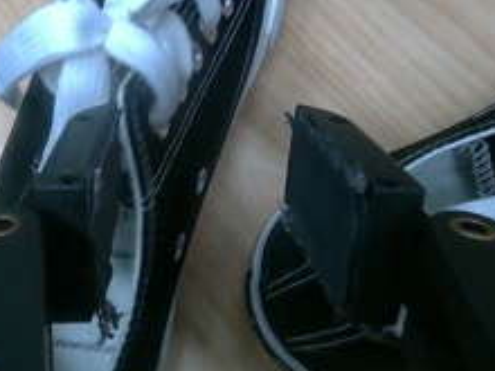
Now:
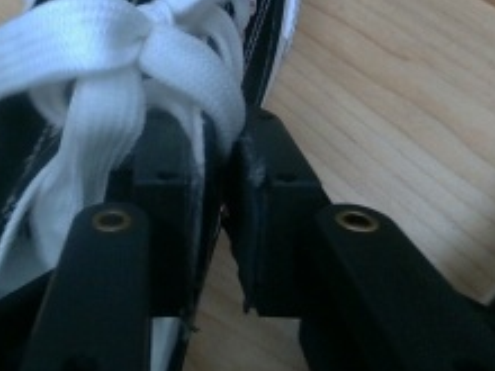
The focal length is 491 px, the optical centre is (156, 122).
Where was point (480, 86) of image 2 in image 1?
out of view
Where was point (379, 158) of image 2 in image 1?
[399, 46]
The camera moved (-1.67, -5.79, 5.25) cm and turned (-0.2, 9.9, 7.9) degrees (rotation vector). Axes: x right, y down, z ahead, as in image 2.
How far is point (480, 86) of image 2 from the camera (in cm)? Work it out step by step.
Same point in image 1: out of view, so can't triangulate
Depth by eye ≈ 18.5 cm
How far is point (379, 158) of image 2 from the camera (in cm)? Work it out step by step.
Same point in image 1: (399, 46)
Lens distortion: small
Without the rotation = (399, 46) rotated by (0.2, -9.9, -7.9) degrees = (289, 24)
Parallax in y = 24 - 158 = -134 px
Pixels from centre = 24 - 122 = -98 px
Depth = (focal length · move down - pixels from centre · move ahead) / parallax = (491 · (-5.79) - (-98) · 5.25) / (-134) = (-2842.89 - (-514.5)) / (-134) = -2328.39 / (-134) = 17.4 cm
